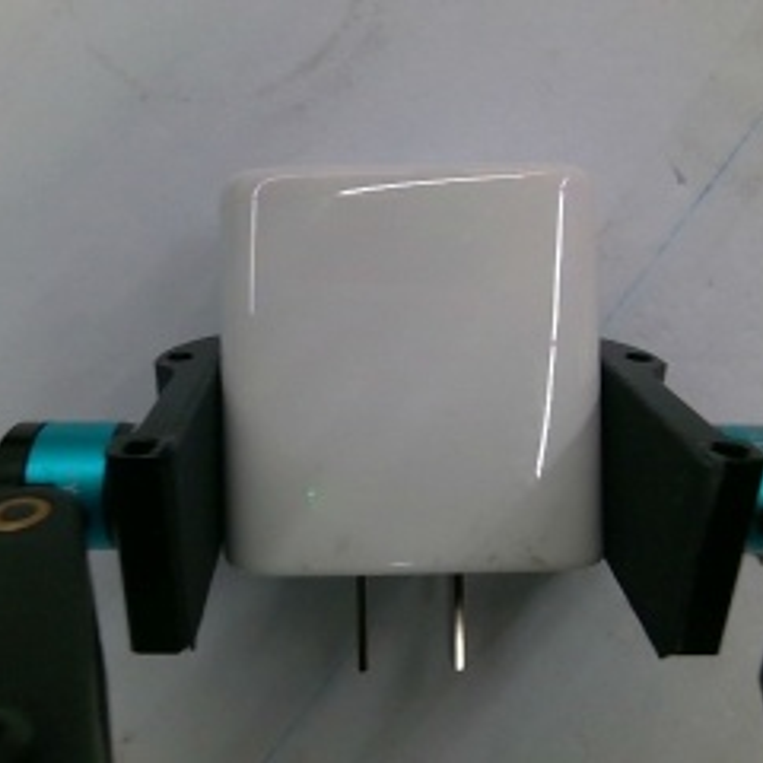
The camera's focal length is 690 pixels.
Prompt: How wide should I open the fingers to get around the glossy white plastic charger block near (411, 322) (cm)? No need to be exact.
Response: Roughly 4 centimeters.

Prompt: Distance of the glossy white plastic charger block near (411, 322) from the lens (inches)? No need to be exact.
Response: Maybe 3 inches.

